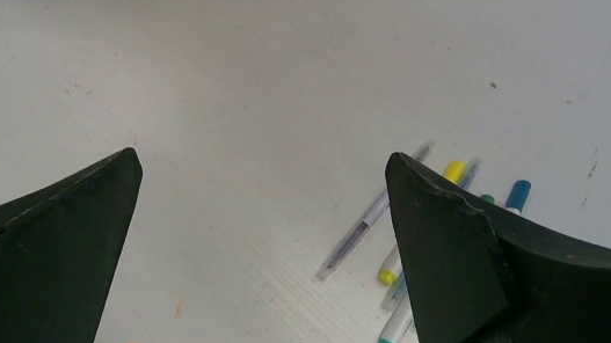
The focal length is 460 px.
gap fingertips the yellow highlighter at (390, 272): 0.231 metres
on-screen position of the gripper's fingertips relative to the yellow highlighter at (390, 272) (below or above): above
